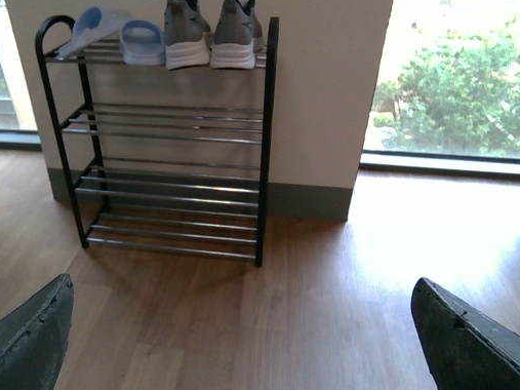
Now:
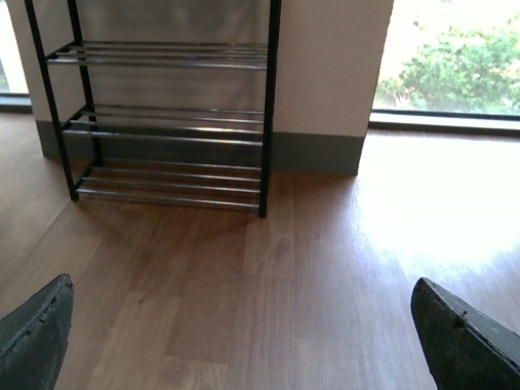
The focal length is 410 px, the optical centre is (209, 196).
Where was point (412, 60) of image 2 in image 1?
[411, 63]
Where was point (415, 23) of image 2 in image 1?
[414, 24]
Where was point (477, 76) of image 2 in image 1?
[475, 80]
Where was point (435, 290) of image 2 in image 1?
on the gripper
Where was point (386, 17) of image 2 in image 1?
[384, 23]
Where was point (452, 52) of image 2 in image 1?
[450, 56]
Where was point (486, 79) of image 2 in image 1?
[484, 83]
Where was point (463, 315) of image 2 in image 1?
on the gripper
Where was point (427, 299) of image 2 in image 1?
on the gripper
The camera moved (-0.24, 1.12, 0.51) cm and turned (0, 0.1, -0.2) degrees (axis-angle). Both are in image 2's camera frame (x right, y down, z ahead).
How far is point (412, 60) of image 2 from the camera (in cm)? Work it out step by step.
In image 1: (411, 63)
Lens distortion: small
Corrected for the turn = (411, 63) rotated by (0, -0.1, 0.2) degrees = (411, 64)
Disparity in y = 64 - 60 = 4 px, too small to triangulate
Estimated depth ≈ 122.2 cm
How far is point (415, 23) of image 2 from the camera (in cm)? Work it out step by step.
In image 1: (414, 24)
Lens distortion: small
Corrected for the turn = (414, 24) rotated by (0, -0.1, 0.2) degrees = (414, 25)
Disparity in y = 25 - 23 = 2 px, too small to triangulate
Estimated depth ≈ 116.8 cm
